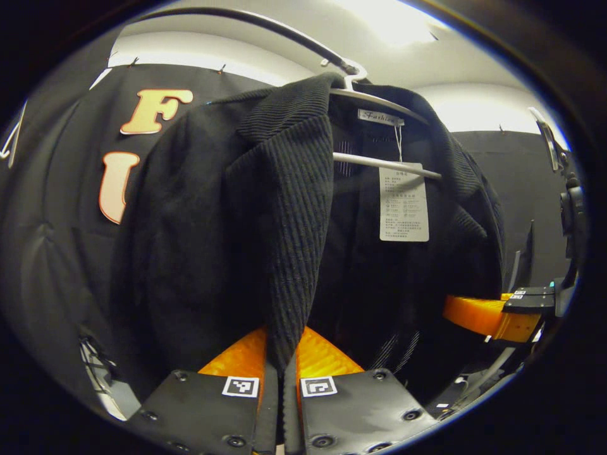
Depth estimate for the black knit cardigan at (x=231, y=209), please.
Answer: 4.8 inches
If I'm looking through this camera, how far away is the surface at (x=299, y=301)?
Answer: 3.4 inches
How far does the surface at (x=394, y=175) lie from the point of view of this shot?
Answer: 7.0 inches
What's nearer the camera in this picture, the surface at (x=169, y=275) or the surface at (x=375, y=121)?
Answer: the surface at (x=169, y=275)
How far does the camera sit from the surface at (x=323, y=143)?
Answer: 3.8 inches
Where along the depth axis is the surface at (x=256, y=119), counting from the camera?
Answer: 4.7 inches
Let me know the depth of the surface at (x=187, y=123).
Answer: 5.2 inches
